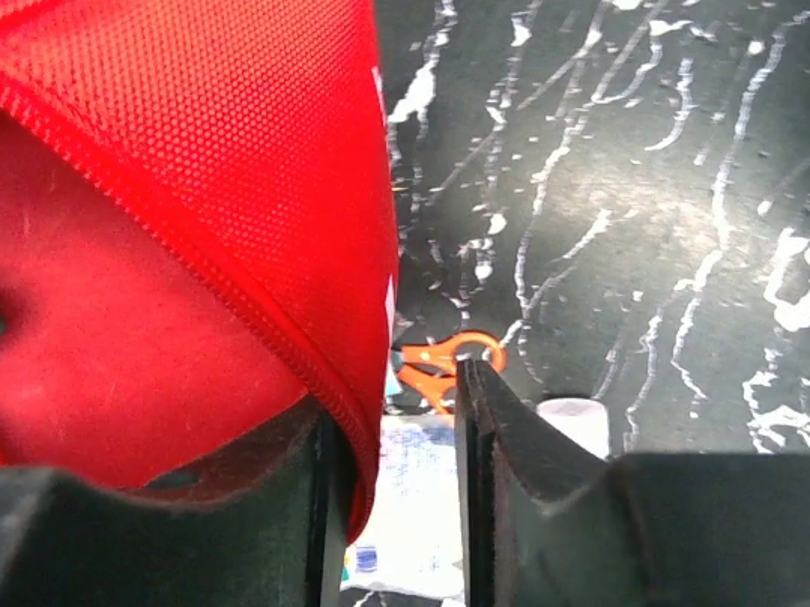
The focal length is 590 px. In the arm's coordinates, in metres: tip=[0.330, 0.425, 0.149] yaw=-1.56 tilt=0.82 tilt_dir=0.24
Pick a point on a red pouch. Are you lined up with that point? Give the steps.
Red pouch: at (125, 293)
Going straight down, the gripper lands at: (479, 315)
Error right in the image: about -0.064 m
Error up in the image: about 0.019 m
Image right, in the arm's axes = (cos(yaw), sin(yaw)) = (cos(-1.56), sin(-1.56)) = (0.011, -1.000)
Image up, in the arm's axes = (-sin(yaw), cos(yaw)) = (1.000, 0.011)
Move = error right * image right + error up * image up = -0.064 * (0.011, -1.000) + 0.019 * (1.000, 0.011) = (0.018, 0.064) m
Goal = tip + move = (0.330, 0.425) + (0.018, 0.064) = (0.348, 0.489) m
Length of the move = sqrt(0.018^2 + 0.064^2) = 0.066 m
Lined up (within 0.02 m)? 0.066 >= 0.02, so no
